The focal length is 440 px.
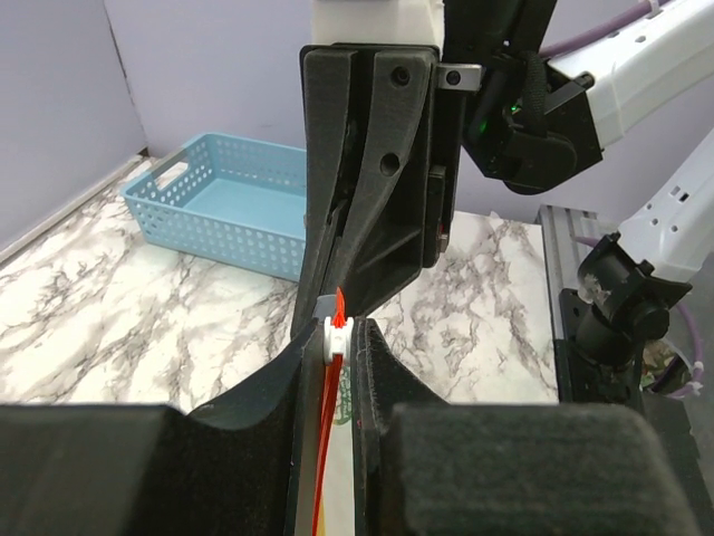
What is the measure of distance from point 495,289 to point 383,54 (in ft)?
1.531

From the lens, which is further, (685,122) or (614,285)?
(685,122)

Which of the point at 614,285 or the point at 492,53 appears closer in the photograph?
the point at 492,53

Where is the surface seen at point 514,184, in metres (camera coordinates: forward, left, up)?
(0.280, -0.099, 0.057)

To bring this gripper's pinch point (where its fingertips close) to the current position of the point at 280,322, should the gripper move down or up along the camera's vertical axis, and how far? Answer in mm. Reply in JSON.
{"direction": "down", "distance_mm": 39}

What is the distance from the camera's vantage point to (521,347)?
1.689 feet

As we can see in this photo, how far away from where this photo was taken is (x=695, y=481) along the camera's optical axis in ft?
1.315

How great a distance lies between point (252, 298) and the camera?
55.2 cm

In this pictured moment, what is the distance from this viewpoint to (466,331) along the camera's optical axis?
53.0 centimetres

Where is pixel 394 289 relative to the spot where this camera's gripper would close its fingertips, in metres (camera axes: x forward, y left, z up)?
(0.053, -0.023, 0.011)

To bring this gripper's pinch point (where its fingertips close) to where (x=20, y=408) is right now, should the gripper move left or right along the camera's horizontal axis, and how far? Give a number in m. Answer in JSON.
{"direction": "left", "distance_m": 0.019}

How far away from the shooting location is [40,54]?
1.978 feet

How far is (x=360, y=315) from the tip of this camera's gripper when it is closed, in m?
0.040

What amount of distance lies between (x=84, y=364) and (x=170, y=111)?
518 millimetres

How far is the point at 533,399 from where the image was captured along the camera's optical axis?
0.463 meters

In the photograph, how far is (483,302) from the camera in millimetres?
569

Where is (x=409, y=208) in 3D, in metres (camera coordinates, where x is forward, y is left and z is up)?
(0.200, -0.022, 0.030)

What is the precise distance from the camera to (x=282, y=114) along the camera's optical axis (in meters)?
0.746

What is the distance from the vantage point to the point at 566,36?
560 mm

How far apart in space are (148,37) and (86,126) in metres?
0.179

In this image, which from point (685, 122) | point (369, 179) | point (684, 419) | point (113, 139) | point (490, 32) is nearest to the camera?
point (369, 179)

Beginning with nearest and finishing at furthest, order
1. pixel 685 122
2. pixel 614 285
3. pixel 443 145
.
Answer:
pixel 443 145 < pixel 614 285 < pixel 685 122

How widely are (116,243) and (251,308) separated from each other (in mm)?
243

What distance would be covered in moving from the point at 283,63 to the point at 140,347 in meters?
0.479

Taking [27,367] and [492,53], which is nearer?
[492,53]

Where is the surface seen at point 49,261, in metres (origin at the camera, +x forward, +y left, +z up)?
(0.582, 0.419, 0.016)

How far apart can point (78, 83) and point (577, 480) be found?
0.846 m
